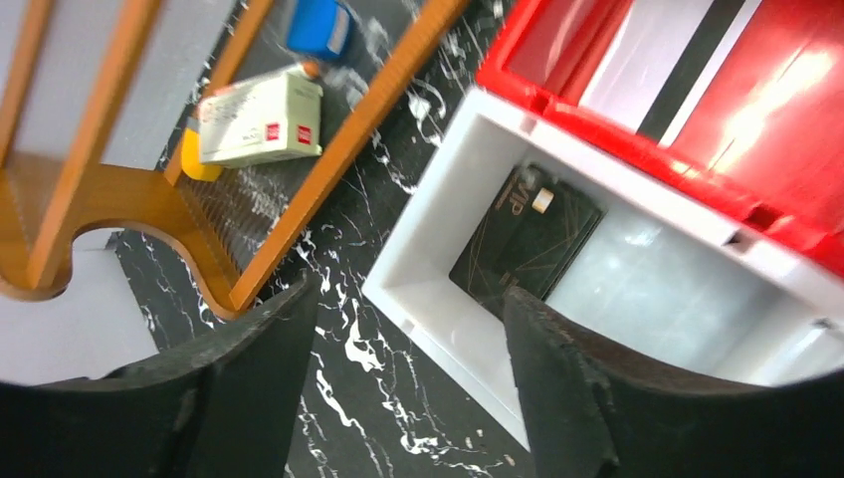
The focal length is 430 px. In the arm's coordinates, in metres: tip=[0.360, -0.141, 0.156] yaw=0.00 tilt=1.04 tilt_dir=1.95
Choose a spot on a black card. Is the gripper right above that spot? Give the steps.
Black card: at (540, 219)
Spot straight below the gripper: (525, 281)
Gap right in the image ~ 0.012 m
Gap up in the image ~ 0.037 m
Image right, in the arm's axes = (cos(yaw), sin(yaw)) = (cos(0.00), sin(0.00)) = (1.000, 0.000)
Image up, in the arm's axes = (-sin(yaw), cos(yaw)) = (0.000, 1.000)
Move = gap right * image right + gap up * image up = 0.012 * (1.000, 0.000) + 0.037 * (0.000, 1.000) = (0.012, 0.037) m
Goal = tip + move = (0.360, -0.141) + (0.012, 0.037) = (0.372, -0.104) m
Distance to move = sqrt(0.012**2 + 0.037**2) = 0.039 m
Lined up (within 0.02 m)? 0.039 >= 0.02, so no
